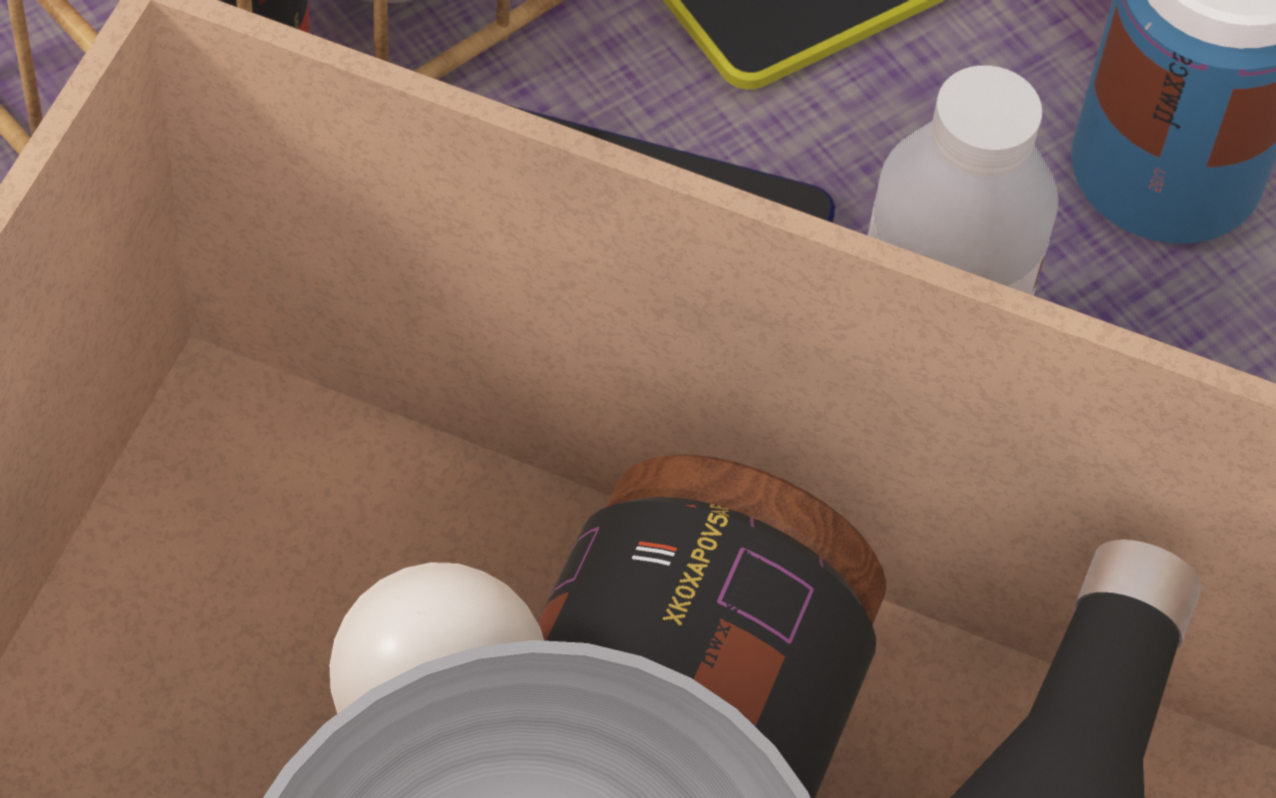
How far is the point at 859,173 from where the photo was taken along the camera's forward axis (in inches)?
41.54

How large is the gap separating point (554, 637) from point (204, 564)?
157mm

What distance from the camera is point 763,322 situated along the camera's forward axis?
87.1 centimetres

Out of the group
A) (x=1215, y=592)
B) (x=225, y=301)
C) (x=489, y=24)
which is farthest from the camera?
(x=489, y=24)

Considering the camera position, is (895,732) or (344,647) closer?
(344,647)

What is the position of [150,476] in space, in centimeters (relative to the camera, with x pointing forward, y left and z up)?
(97.5, 15.0, -2.4)

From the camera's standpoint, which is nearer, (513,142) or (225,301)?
(513,142)

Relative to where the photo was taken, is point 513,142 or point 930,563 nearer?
point 513,142

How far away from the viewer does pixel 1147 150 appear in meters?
1.00

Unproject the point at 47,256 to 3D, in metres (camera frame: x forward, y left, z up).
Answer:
(0.857, 0.160, 0.038)

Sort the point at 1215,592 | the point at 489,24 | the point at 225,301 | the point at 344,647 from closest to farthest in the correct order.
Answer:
the point at 344,647
the point at 1215,592
the point at 225,301
the point at 489,24

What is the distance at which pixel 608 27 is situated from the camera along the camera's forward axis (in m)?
1.08

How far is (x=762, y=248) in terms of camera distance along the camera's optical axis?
0.84 metres

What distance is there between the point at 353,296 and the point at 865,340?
0.17m

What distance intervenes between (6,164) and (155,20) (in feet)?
0.61

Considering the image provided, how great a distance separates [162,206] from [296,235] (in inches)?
1.61

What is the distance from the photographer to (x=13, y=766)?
921 millimetres

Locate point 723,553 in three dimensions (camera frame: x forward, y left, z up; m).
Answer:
(0.845, -0.023, -0.041)

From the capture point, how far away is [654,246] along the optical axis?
33.94 inches

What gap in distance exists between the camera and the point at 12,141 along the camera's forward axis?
3.397 ft

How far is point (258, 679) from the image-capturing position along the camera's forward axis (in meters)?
0.94

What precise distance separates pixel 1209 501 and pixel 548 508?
0.22 m

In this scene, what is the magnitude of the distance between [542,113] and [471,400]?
0.447 feet
